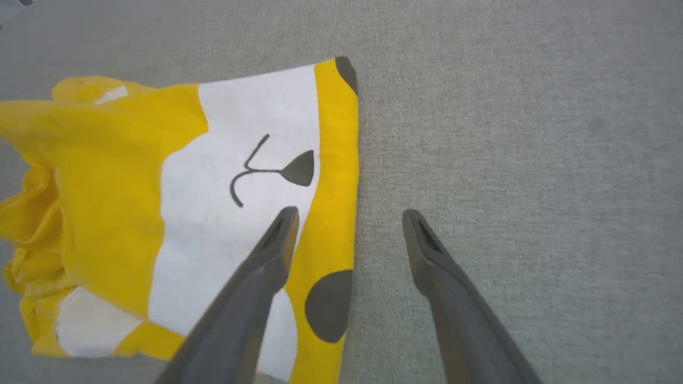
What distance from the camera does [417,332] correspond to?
0.390ft

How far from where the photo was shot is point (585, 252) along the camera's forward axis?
0.110m

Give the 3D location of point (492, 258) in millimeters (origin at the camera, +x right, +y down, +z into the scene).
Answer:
(68, 30, 118)

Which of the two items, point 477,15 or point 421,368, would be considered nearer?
point 421,368

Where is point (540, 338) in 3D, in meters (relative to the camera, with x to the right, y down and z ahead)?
(0.083, 0.061, 0.108)

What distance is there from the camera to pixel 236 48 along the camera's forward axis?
183 millimetres

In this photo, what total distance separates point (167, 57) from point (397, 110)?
18.2cm

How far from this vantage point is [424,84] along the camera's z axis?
0.472 ft

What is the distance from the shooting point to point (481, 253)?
11.9 centimetres

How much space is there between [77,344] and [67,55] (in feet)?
0.878

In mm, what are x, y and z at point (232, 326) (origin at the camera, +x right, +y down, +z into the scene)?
(-26, 32, 62)

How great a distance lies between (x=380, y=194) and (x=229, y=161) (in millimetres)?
80

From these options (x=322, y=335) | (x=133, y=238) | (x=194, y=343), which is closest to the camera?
(x=194, y=343)

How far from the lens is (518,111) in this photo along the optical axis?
0.424 feet

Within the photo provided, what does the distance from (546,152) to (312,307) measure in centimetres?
12.9

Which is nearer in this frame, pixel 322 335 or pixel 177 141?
pixel 322 335

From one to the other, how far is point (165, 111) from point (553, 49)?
21.5 centimetres

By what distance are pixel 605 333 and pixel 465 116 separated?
11.1cm

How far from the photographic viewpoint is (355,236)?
5.24 inches

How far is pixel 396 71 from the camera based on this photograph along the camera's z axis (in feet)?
0.492

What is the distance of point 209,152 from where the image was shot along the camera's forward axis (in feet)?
0.459

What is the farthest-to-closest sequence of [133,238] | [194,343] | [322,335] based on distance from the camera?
[133,238]
[322,335]
[194,343]
